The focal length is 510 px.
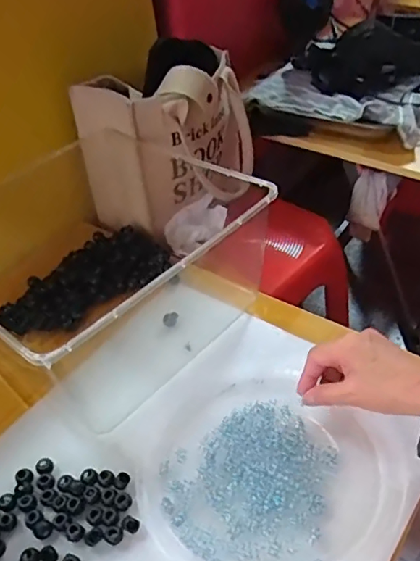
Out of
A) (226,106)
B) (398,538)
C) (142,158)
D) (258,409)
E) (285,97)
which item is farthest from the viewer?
(285,97)

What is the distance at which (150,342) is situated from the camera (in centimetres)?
63.1

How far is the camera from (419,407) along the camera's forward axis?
0.419 m

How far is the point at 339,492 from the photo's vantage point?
45.4cm

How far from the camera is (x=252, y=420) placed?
52.5 cm

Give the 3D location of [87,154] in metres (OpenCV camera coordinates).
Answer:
(-0.185, -0.189, 0.821)

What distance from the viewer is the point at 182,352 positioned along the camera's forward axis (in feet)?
2.026

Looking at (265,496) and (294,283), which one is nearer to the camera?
(265,496)

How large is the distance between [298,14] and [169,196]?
594 mm

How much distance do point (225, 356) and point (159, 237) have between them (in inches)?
10.44

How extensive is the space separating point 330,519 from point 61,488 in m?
0.260

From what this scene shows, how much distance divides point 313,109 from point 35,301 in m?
0.553

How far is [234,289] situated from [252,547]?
1.113ft

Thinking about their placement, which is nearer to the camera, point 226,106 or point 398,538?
point 398,538

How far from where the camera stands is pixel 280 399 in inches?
21.33

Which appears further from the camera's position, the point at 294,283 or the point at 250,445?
the point at 294,283

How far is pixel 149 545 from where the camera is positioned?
439 millimetres

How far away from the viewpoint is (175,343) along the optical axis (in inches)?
24.80

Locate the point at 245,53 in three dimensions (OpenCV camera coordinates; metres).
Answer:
(0.078, -0.468, 1.118)

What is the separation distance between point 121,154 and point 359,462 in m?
0.536

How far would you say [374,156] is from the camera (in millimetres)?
854

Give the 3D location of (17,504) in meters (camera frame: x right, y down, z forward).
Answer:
(-0.184, 0.215, 0.480)

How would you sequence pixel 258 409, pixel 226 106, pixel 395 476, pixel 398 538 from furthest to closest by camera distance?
pixel 226 106 > pixel 258 409 > pixel 395 476 > pixel 398 538
